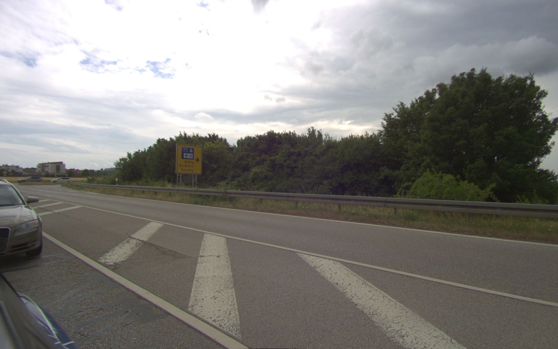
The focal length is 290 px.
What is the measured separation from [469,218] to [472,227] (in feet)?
2.36

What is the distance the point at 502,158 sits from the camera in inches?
634

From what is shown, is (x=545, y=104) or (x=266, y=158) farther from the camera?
(x=266, y=158)

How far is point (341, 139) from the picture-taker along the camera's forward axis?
27405mm

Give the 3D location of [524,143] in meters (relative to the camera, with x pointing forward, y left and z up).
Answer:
(14.35, -12.38, 1.46)

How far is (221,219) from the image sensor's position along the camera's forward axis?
9847mm

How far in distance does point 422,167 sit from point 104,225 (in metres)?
18.6

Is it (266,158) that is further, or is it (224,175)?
(224,175)

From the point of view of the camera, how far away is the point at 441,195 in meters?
9.58

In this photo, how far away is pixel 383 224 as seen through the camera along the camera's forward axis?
335 inches

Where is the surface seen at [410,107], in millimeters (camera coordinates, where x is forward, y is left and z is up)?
(23609, -11077, 5192)

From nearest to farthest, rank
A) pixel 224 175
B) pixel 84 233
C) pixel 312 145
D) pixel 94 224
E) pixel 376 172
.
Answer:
pixel 84 233 < pixel 94 224 < pixel 376 172 < pixel 312 145 < pixel 224 175

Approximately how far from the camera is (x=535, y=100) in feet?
50.6

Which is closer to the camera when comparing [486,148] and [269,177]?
[486,148]

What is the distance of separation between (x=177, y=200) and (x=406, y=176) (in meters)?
14.7

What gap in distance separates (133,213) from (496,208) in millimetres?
12097

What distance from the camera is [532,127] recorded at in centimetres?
1549

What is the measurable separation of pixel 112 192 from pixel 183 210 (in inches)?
595

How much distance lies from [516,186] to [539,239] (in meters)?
11.2

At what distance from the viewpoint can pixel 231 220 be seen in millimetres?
9546

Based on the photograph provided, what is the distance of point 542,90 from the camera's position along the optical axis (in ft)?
49.9

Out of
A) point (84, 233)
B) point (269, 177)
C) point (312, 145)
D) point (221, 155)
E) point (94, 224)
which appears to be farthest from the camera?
point (221, 155)

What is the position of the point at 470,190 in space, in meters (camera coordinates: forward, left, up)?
(9.33, -6.30, -0.51)
